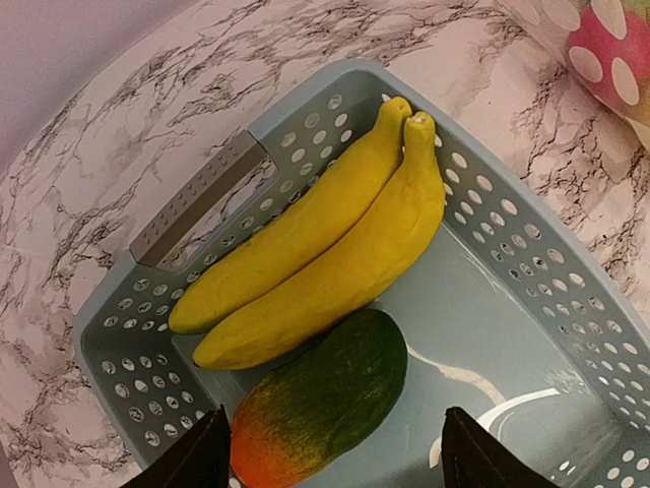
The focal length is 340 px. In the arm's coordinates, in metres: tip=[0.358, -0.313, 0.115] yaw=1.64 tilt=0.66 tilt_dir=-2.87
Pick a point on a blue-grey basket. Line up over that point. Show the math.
Blue-grey basket: at (522, 334)
Going straight down, the gripper lands at: (353, 392)
Gap right in the picture ≈ 0.099 m
Gap up in the picture ≈ 0.020 m
Picture right, in the arm's axes = (cos(yaw), sin(yaw)) = (cos(1.64), sin(1.64)) = (-0.069, 0.998)
Picture up, in the arm's axes = (-sin(yaw), cos(yaw)) = (-0.998, -0.069)
Move = gap right * picture right + gap up * picture up = 0.099 * (-0.069, 0.998) + 0.020 * (-0.998, -0.069) = (-0.027, 0.097) m
Target = tip + move = (0.358, -0.313) + (-0.027, 0.097) = (0.331, -0.216) m
Length of the move = sqrt((-0.027)^2 + 0.097^2) = 0.101 m
Lined up already (within 0.02 m)? 0.101 >= 0.02, so no
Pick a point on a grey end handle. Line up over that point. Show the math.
Grey end handle: at (242, 153)
Going straight down, the gripper lands at: (353, 392)
Gap right in the picture ≈ -0.043 m
Gap up in the picture ≈ 0.105 m
Picture right, in the arm's axes = (cos(yaw), sin(yaw)) = (cos(1.64), sin(1.64)) = (-0.069, 0.998)
Picture up, in the arm's axes = (-sin(yaw), cos(yaw)) = (-0.998, -0.069)
Move = gap right * picture right + gap up * picture up = -0.043 * (-0.069, 0.998) + 0.105 * (-0.998, -0.069) = (-0.102, -0.050) m
Target = tip + move = (0.358, -0.313) + (-0.102, -0.050) = (0.256, -0.363) m
Length of the move = sqrt((-0.102)^2 + (-0.050)^2) = 0.114 m
Lined up already (within 0.02 m)? 0.114 >= 0.02, so no
